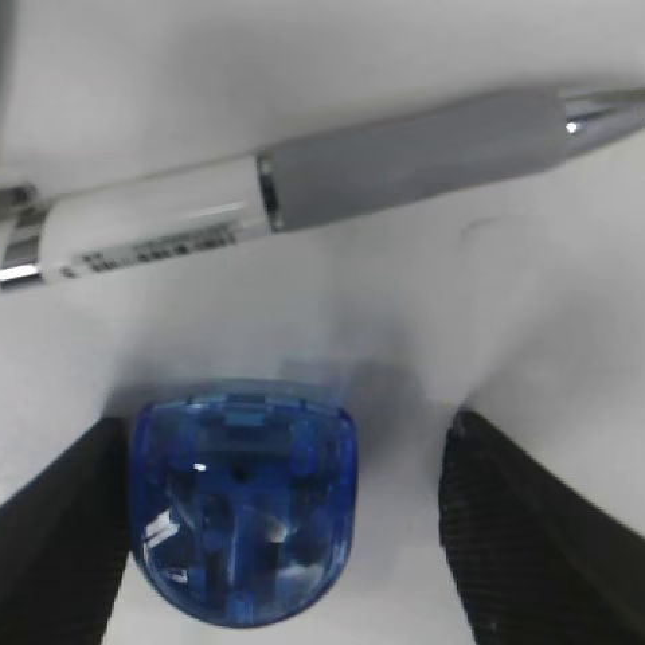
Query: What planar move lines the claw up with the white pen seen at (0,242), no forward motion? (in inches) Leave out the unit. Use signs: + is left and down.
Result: [1.6, -1.6]
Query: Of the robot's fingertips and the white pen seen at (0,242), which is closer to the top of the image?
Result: the white pen seen at (0,242)
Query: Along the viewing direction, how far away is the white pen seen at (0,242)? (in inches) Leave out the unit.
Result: 3.7
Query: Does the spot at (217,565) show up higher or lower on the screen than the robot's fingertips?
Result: lower
